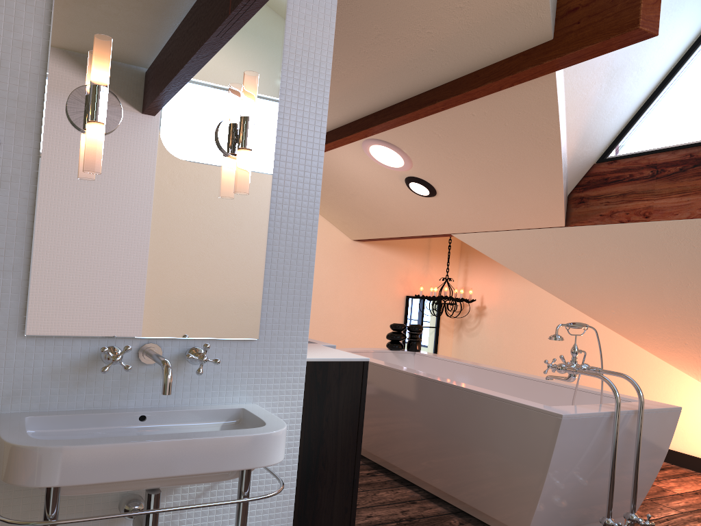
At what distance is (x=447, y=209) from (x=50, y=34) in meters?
3.09

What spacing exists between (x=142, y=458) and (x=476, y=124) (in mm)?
2468

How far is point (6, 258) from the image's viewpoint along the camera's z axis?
1.46m

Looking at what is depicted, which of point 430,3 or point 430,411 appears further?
point 430,411

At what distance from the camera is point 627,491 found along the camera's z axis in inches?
113

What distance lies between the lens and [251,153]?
1655 millimetres

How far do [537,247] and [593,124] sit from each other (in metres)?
0.94

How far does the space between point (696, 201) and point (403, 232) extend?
243cm

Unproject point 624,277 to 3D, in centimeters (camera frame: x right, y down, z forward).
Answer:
(158, -6, 350)

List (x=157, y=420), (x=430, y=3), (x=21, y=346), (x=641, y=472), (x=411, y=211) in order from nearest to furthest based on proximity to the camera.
(x=21, y=346) < (x=157, y=420) < (x=430, y=3) < (x=641, y=472) < (x=411, y=211)

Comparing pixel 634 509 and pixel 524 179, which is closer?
pixel 634 509

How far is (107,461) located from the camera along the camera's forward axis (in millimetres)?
1277

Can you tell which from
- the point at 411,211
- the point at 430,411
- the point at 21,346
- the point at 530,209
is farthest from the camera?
the point at 411,211

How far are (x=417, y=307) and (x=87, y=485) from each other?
202 inches

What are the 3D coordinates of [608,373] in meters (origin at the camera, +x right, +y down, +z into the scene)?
(1.19, 0.40, 2.79)

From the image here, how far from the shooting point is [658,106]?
10.5 feet

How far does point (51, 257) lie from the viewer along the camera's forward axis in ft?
4.89

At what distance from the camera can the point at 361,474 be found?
363cm

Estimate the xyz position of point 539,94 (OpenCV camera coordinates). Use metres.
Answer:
(0.84, -0.86, 2.71)

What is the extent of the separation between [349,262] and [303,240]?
13.3 feet

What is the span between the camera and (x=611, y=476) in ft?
8.47

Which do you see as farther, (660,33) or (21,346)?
(660,33)

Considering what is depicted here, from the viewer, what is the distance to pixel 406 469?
3.43 m
